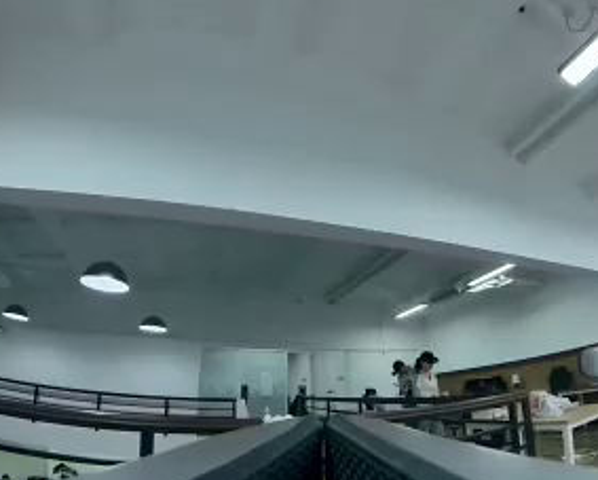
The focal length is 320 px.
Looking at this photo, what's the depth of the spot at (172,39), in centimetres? 245.0 centimetres
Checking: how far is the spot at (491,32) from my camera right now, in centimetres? 231.5 centimetres
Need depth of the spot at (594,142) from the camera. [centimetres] 289.6 centimetres
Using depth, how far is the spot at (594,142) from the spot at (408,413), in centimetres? 385.1 centimetres
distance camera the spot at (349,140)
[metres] 2.471 metres
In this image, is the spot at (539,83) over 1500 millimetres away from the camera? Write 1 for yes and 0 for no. 1
